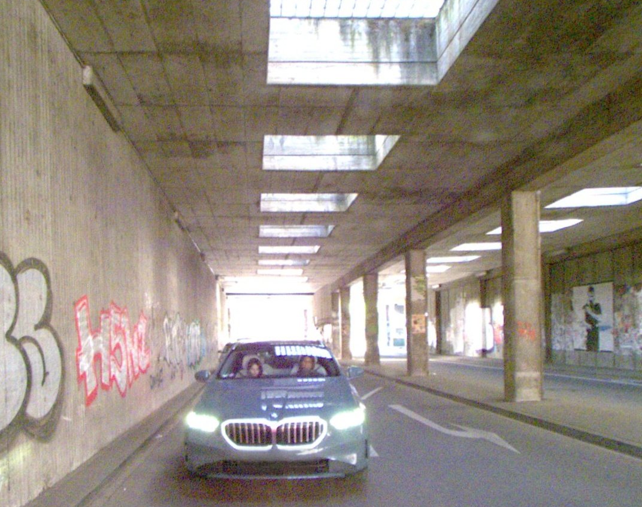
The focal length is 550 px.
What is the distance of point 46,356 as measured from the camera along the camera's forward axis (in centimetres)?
513

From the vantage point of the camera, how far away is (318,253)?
2215 centimetres

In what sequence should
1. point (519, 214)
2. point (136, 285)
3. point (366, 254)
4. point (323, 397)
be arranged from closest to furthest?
point (323, 397), point (136, 285), point (519, 214), point (366, 254)

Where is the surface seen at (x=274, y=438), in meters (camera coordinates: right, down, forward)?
(-0.45, 1.69, 4.77)

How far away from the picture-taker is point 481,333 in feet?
108

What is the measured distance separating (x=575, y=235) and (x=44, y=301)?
63.1ft

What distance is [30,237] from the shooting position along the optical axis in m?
5.00

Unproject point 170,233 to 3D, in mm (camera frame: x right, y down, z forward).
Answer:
(-3921, -471, 13778)

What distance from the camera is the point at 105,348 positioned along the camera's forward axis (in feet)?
23.9

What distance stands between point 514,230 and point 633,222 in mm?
9896

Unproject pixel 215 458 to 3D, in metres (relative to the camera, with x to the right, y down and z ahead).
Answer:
(-0.99, 1.87, 4.69)

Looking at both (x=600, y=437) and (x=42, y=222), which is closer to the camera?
(x=42, y=222)

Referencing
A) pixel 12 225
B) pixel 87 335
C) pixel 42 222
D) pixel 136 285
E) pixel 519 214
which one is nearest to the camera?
pixel 12 225

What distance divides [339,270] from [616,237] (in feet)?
38.9

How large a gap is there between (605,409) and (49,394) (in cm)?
1050

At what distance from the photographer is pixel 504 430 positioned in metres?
8.93

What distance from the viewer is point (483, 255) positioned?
2476cm

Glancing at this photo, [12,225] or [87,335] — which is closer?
[12,225]

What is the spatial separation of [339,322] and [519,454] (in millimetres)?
28285

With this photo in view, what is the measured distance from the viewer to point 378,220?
1601cm

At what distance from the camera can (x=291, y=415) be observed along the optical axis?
5.22m

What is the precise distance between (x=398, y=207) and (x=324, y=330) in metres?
26.0

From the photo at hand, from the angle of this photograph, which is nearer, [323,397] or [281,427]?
[281,427]
